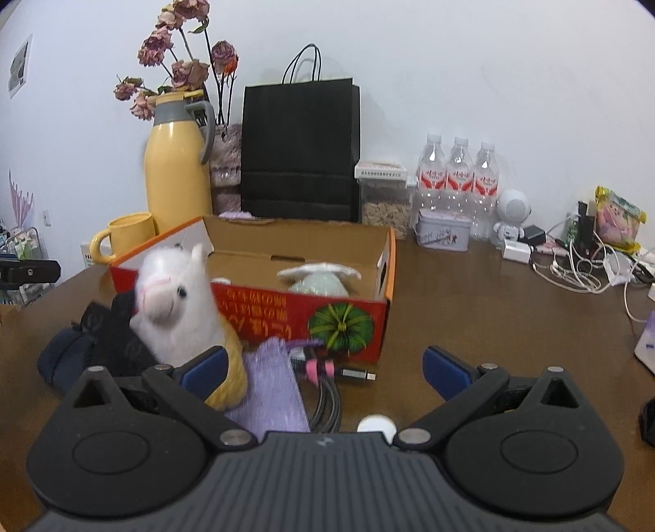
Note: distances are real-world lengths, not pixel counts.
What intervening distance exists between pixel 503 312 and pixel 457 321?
0.081 metres

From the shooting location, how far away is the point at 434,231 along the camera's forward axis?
563mm

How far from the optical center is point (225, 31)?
1.954 ft

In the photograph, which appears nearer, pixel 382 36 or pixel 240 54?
pixel 382 36

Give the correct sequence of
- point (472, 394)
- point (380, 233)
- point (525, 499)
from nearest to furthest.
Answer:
point (525, 499) → point (472, 394) → point (380, 233)

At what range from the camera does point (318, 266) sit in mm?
345

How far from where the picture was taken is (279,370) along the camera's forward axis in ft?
0.758

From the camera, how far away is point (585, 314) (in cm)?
34.1

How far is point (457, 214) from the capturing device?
0.579 metres

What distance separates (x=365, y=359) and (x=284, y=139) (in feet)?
1.622

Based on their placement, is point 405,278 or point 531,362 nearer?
point 531,362

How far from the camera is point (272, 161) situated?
2.030 feet

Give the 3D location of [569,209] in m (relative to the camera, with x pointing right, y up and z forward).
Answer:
(0.608, 0.160, 0.572)

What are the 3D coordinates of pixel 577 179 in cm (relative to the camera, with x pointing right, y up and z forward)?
(62.0, 23.2, 53.6)

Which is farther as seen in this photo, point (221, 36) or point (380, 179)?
point (221, 36)

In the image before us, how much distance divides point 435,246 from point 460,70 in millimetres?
415

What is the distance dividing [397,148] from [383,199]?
0.521 ft

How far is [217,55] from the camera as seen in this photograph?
46.2cm

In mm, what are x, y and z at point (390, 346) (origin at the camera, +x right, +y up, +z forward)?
(66, -75, 304)

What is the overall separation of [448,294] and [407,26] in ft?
1.975

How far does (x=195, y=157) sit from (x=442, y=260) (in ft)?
1.640

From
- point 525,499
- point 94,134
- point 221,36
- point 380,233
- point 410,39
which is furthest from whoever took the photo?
point 94,134

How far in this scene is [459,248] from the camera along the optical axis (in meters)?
0.567
